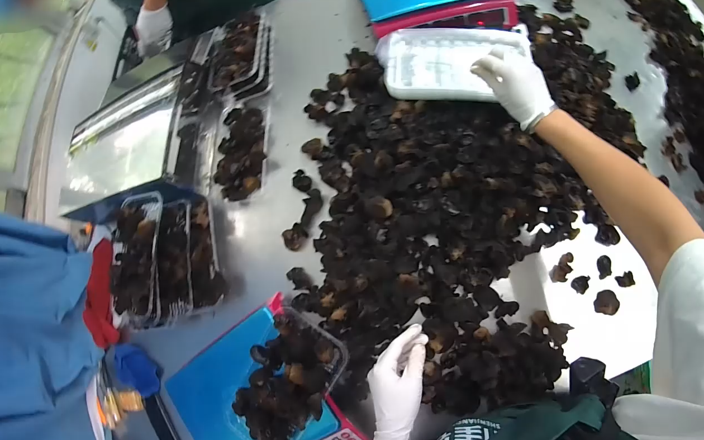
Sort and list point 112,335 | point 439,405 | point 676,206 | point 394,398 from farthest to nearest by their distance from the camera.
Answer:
1. point 112,335
2. point 439,405
3. point 394,398
4. point 676,206

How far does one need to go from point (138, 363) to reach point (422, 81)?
879mm

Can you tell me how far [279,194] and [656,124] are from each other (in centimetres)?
78.9

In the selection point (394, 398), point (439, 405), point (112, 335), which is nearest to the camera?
point (394, 398)

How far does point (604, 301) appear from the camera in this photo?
45.6 centimetres

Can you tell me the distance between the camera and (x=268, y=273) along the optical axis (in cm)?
63.5

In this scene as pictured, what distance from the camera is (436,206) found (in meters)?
0.522

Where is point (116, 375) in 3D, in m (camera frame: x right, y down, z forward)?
(-0.649, 0.377, 0.691)

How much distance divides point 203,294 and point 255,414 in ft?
0.917

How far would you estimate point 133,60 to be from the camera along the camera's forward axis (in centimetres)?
126.3

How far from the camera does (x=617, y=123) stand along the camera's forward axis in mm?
470

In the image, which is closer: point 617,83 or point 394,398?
point 394,398

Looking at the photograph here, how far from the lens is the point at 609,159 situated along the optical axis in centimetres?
28.2

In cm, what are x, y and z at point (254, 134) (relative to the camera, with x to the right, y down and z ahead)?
(-20.0, -17.7, 67.1)

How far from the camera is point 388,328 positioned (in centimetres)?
52.3

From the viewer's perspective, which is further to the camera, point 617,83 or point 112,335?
point 112,335

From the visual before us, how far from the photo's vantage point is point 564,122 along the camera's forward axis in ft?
1.120

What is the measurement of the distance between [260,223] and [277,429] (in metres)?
0.376

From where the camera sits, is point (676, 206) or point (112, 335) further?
point (112, 335)

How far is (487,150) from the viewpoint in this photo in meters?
0.516

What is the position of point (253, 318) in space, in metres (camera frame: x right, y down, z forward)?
(-0.153, 0.145, 0.495)

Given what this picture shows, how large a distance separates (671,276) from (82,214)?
4.302 feet

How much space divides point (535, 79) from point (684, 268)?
0.943 feet
